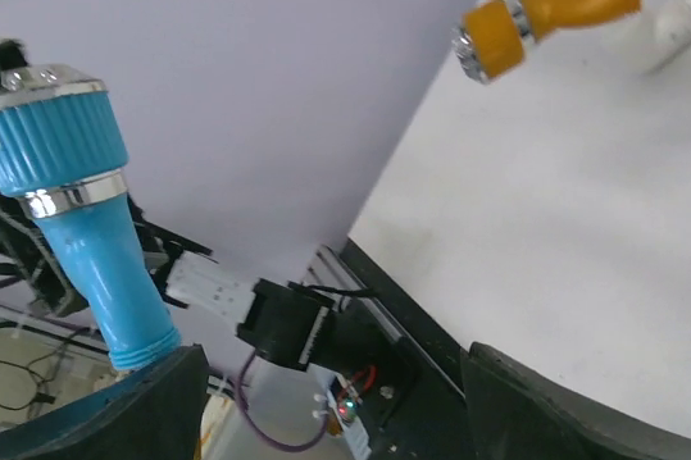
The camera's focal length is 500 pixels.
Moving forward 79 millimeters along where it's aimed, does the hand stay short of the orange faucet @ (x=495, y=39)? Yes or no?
Yes.
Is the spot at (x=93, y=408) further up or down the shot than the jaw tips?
Down.
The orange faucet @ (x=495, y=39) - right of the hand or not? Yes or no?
Yes.
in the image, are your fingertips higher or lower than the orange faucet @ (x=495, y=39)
Lower.
